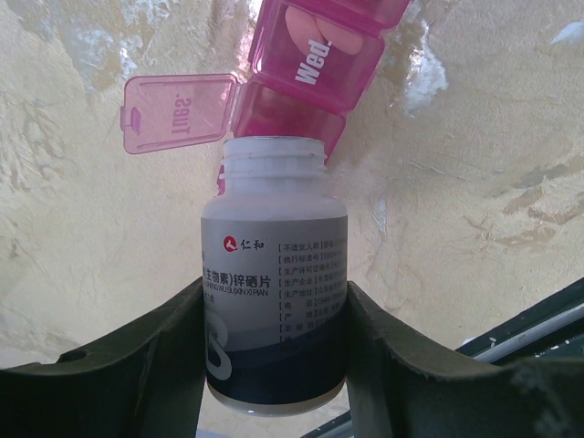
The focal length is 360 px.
Prompt: What depth would a depth sensor at the camera report for the white bottle at (274,274)?
Response: approximately 10.3 centimetres

Prompt: What depth would a depth sensor at the camera report for pixel (161,124)?
Response: approximately 11.4 centimetres

Prompt: What depth would a depth sensor at the camera report for pixel (505,270)?
Response: approximately 19.8 centimetres

